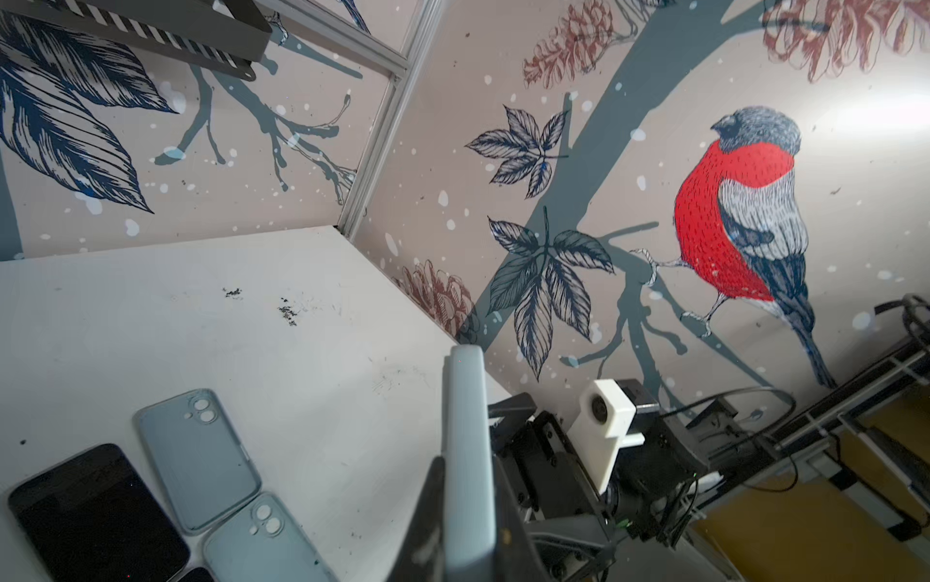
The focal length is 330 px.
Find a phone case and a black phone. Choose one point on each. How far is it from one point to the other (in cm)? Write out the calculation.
Phone case: pixel (205, 469), depth ~ 36.8 cm
Black phone: pixel (101, 532), depth ~ 29.5 cm
Offset in the image plane ~ 3.8 cm
Depth offset = 36.8 - 29.5 = 7.3 cm
Distance = sqrt(offset in the image plane**2 + depth offset**2) = sqrt(3.8**2 + 7.3**2) = 8.2 cm
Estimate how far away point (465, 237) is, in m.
0.777
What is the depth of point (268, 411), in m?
0.450
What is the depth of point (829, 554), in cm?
61.4
